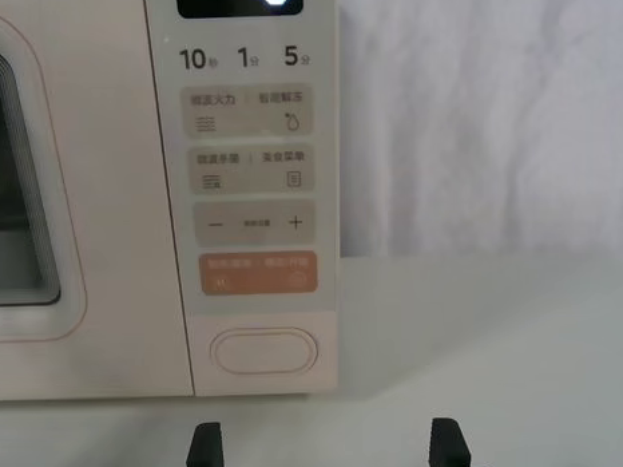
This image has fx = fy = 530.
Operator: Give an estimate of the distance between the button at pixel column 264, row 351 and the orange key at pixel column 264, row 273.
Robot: roughly 45mm
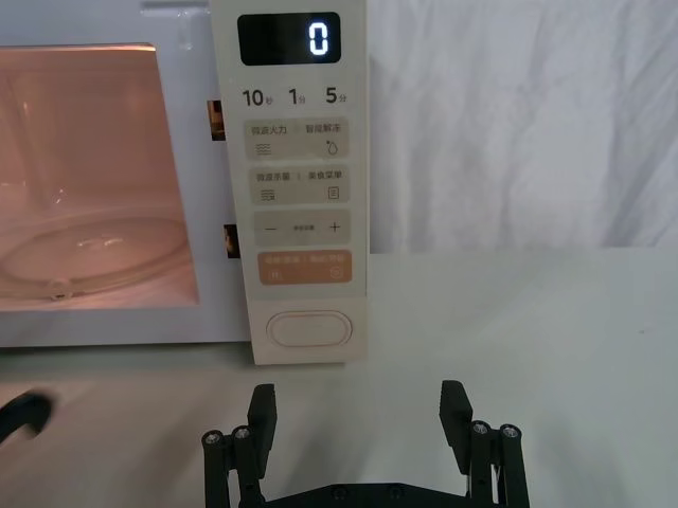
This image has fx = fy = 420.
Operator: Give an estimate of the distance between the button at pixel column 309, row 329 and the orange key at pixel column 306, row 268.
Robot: roughly 45mm
